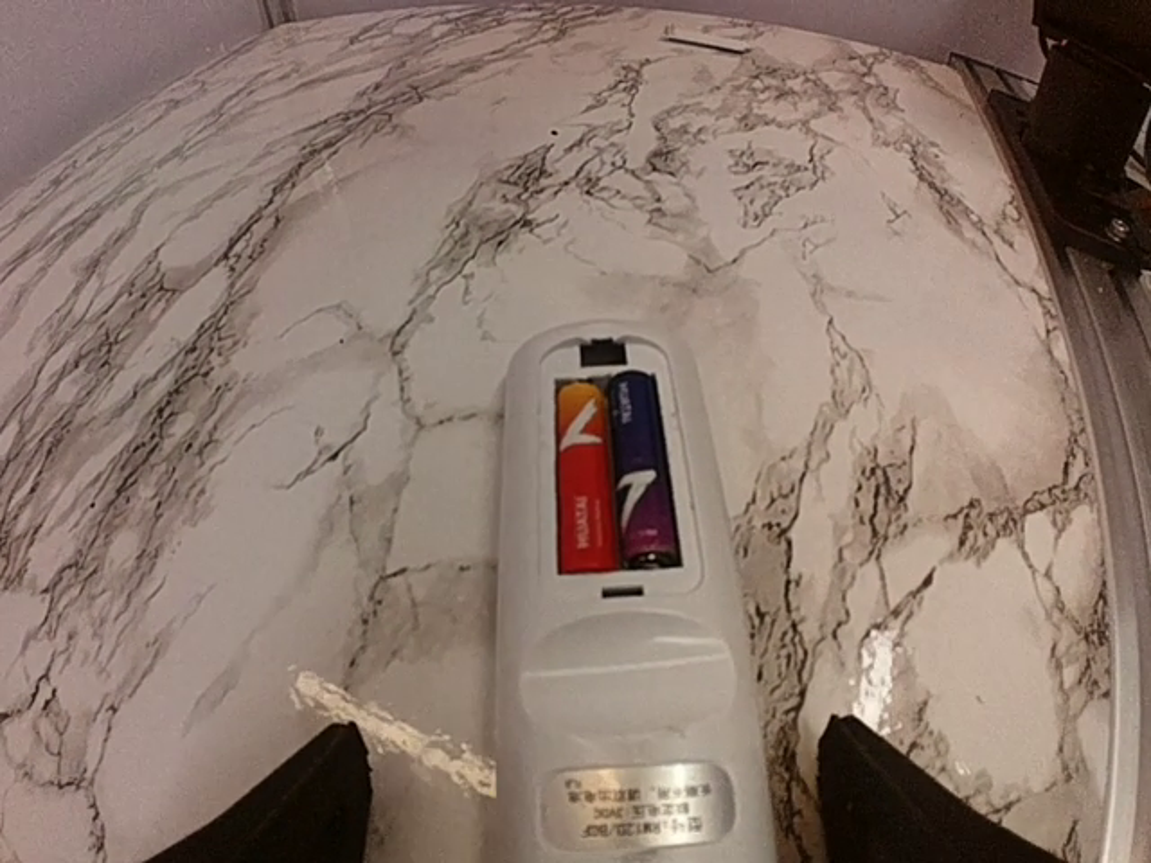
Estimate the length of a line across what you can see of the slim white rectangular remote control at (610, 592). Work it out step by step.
Physical span ≈ 4.2 cm
Edge pixels: (499, 592), (740, 592)
Apparent span = 740 − 499 = 241 px
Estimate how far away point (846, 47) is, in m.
0.359
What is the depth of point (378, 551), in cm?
12.7
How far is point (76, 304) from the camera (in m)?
0.199
